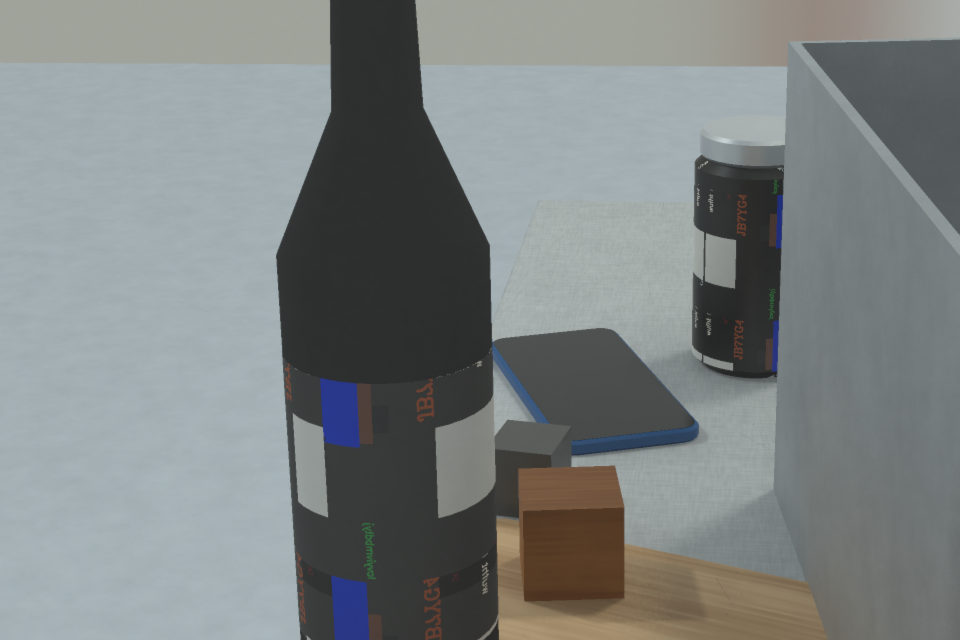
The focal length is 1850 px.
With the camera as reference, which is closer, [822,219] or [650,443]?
[822,219]

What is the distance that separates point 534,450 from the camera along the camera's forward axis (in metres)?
0.868

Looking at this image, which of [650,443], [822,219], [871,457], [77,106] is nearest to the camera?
[871,457]

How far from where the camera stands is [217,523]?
2.554 meters

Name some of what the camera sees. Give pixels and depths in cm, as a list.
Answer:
- block (571, 533): 78.7 cm
- jar (738, 245): 101.0 cm

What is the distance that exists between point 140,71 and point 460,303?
491.1cm

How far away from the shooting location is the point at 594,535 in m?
0.788

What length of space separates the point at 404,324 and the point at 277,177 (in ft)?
12.032

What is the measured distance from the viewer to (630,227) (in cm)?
131.7

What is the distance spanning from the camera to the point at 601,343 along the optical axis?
1074 mm

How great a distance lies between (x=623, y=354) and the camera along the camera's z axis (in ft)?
3.466

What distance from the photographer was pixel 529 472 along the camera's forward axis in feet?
2.688

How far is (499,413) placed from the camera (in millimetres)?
1000

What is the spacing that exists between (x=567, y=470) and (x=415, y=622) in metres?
0.171

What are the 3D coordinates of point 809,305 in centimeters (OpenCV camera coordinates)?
(14.0, -0.6, 78.7)

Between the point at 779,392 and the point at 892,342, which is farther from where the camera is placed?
the point at 779,392

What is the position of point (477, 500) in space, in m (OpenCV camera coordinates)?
(-0.001, 0.065, 0.667)

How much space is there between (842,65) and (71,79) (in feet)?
15.472
